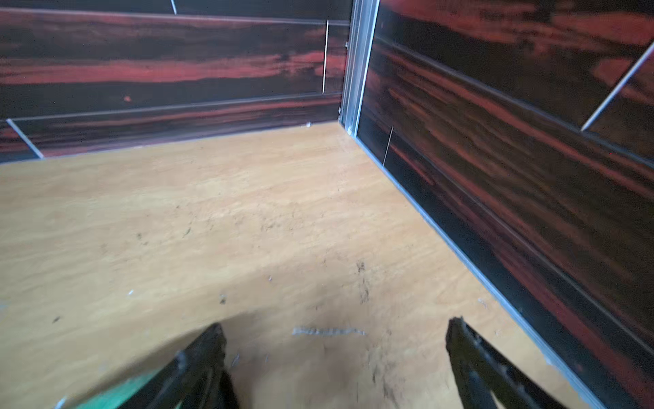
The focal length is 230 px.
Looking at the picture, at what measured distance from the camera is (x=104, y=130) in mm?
349

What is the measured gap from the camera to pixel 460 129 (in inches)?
11.21

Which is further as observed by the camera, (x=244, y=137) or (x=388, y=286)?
(x=244, y=137)

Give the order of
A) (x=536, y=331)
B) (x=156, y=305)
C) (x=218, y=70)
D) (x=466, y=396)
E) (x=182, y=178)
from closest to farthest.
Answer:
(x=466, y=396) → (x=156, y=305) → (x=536, y=331) → (x=182, y=178) → (x=218, y=70)

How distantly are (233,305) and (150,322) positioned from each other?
65 mm

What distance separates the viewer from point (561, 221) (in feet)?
0.691

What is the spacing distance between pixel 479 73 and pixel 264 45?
31.4 centimetres

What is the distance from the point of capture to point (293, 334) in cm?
19.4

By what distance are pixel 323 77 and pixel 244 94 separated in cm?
15.2

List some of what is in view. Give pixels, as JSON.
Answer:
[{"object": "rag", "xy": [116, 393]}]

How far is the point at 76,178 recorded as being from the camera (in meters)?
0.298

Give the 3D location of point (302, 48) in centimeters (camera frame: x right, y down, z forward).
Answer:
(-4.9, -24.8, 39.6)

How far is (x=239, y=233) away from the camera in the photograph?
260 mm

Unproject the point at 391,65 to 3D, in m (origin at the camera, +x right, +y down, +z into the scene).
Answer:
(0.100, -0.209, 0.374)

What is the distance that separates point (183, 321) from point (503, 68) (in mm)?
374

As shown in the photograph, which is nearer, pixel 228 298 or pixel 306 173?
pixel 228 298

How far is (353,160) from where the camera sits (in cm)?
38.9

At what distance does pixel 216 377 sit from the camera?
0.287 ft
